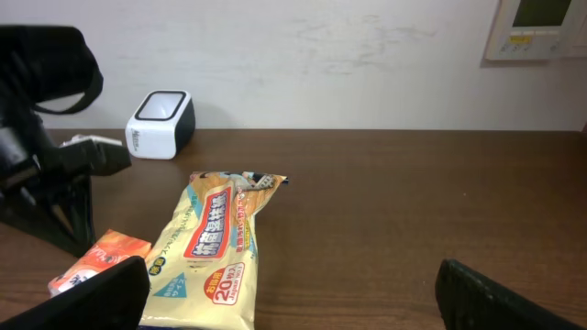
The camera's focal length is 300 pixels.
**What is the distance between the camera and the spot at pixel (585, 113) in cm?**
59.1 cm

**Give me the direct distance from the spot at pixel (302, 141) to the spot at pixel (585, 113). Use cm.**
57.1 cm

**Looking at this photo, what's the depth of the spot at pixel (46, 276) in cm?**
30.3 cm

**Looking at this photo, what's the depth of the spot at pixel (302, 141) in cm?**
57.5 cm

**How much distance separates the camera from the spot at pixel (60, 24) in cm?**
55.1 cm

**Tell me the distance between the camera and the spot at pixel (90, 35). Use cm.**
55.8 cm

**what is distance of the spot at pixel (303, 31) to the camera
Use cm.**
54.2 cm

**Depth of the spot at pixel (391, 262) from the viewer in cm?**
31.3 cm

